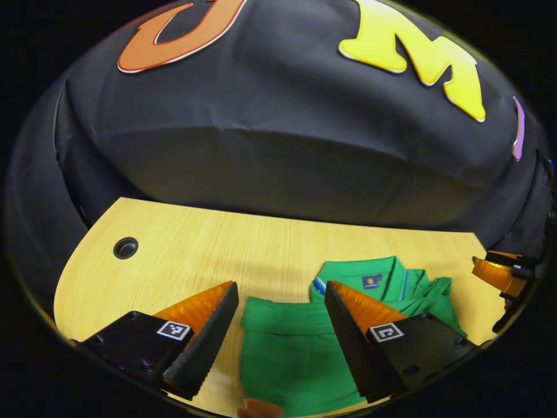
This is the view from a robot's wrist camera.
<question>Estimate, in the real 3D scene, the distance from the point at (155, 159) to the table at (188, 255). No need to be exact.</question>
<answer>206 millimetres</answer>
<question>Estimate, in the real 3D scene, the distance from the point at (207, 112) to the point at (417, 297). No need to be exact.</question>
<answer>462 millimetres</answer>
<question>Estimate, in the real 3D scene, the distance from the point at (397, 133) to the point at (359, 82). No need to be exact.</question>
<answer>101 millimetres</answer>
